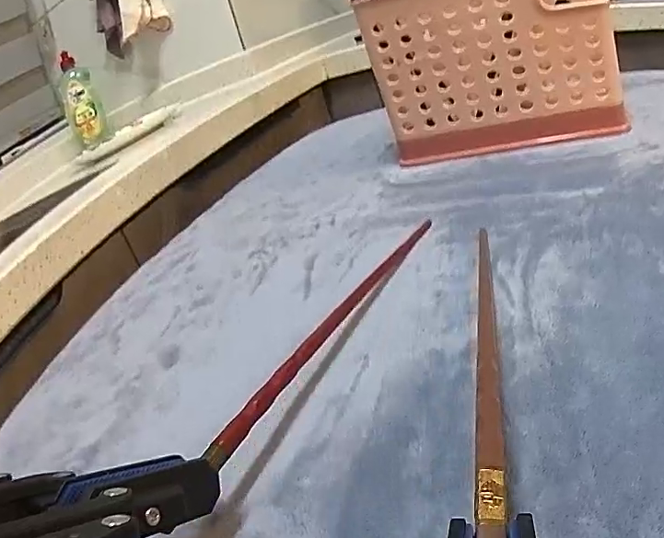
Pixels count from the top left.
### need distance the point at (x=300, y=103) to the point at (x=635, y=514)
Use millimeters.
837 mm

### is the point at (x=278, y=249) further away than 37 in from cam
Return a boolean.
false

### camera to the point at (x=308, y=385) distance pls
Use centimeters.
24.5 cm

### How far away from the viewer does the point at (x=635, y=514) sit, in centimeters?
13.0 cm

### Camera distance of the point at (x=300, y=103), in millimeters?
886 mm

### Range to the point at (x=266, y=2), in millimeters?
1051 mm

